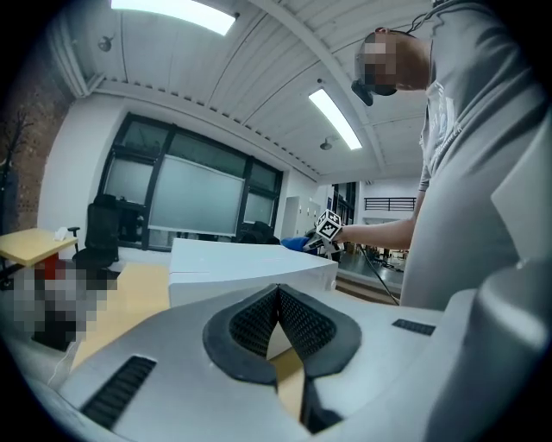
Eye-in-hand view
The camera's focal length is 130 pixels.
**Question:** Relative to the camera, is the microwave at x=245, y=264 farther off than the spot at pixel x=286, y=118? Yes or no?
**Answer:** no

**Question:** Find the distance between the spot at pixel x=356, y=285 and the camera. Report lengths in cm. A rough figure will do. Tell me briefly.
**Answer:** In this image, the depth of the spot at pixel x=356, y=285 is roughly 243 centimeters.

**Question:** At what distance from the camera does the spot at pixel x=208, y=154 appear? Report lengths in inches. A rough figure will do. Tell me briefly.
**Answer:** The z-distance from the camera to the spot at pixel x=208, y=154 is 91 inches.

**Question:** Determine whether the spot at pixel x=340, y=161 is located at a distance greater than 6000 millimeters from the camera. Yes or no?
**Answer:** no

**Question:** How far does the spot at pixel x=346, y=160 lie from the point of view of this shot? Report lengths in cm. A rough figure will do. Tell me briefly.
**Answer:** The depth of the spot at pixel x=346, y=160 is 279 centimeters.

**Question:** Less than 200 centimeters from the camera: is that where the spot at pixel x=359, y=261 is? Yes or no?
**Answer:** no

